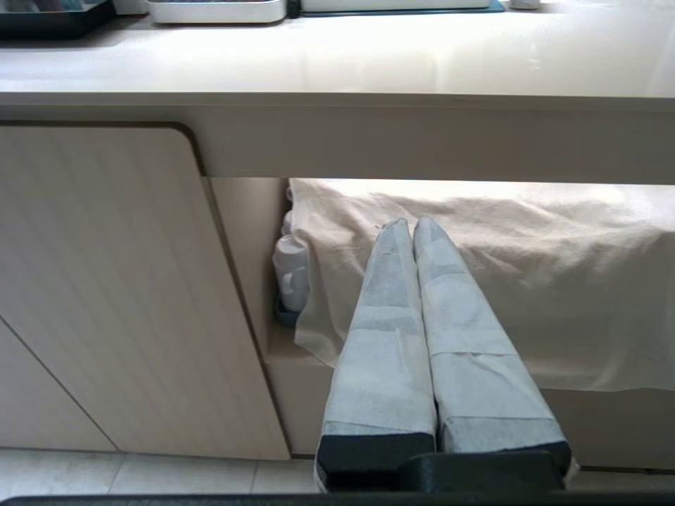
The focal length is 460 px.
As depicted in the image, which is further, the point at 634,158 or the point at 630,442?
the point at 630,442

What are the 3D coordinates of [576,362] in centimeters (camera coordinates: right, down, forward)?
(41.4, 19.0, 75.4)

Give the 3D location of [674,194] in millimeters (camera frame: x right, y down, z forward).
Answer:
(581, -102, 739)

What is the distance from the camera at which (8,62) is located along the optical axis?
0.569 metres

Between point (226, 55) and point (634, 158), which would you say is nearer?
point (634, 158)

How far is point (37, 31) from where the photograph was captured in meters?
0.623

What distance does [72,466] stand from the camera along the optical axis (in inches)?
44.61

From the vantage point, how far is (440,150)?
1.604ft

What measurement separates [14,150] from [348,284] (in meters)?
0.485

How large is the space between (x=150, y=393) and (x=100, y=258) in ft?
1.199

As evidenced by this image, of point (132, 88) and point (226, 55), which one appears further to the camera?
point (226, 55)

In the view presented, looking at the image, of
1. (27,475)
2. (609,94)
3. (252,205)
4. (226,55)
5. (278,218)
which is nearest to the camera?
(609,94)

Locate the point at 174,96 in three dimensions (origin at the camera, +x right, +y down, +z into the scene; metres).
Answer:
(-0.165, -0.160, 0.481)

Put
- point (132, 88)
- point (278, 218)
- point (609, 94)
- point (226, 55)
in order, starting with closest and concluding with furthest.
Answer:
point (609, 94) → point (132, 88) → point (226, 55) → point (278, 218)

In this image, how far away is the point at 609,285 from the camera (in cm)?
71.4

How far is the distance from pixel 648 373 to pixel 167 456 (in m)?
1.052

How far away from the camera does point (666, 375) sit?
727 mm

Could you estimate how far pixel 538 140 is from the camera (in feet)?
1.526

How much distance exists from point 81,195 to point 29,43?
0.224 meters

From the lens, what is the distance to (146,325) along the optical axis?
74.8 centimetres

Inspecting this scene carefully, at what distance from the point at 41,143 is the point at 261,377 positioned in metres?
0.490

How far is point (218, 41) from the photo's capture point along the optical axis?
0.596m

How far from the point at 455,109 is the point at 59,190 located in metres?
0.473
